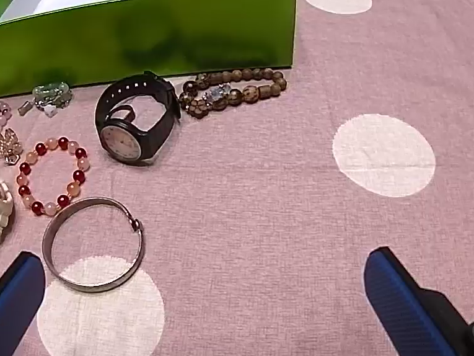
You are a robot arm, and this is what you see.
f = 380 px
(1) Depth reading at the black watch located at (131,145)? Report lengths in centimetres.
Solution: 23.3
(2) What would you say the width of the black watch located at (131,145) is? Report lengths in centimetres.
Solution: 5.7
